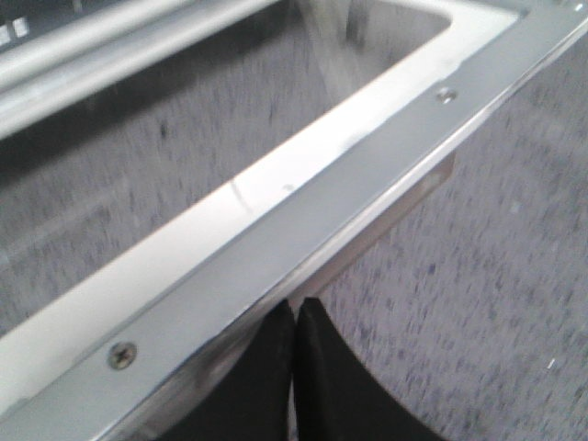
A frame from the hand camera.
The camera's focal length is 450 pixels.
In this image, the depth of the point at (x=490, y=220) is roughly 0.221 meters.
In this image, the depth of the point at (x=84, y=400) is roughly 0.090 meters.
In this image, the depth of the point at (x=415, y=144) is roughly 0.126 meters.
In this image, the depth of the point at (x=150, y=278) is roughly 0.115 meters.
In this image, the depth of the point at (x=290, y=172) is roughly 0.133 meters.
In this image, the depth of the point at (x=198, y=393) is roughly 0.102 meters.
